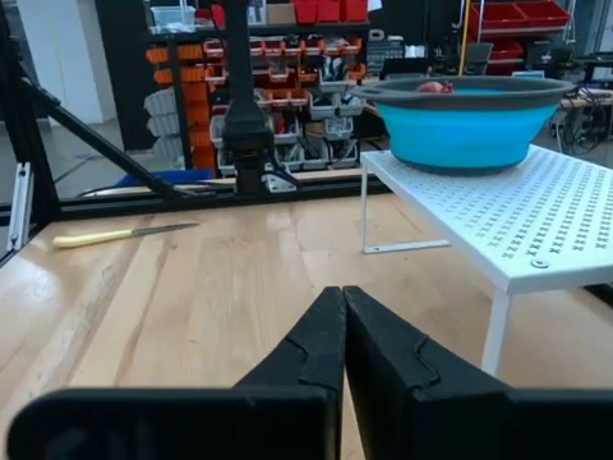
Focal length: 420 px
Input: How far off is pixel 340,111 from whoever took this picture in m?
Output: Measured from the camera, pixel 340,111 is 2.244 meters away.
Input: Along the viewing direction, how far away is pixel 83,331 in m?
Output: Pixel 83,331 appears at a camera distance of 0.420 meters.
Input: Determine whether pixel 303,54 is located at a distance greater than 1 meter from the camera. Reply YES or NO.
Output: YES
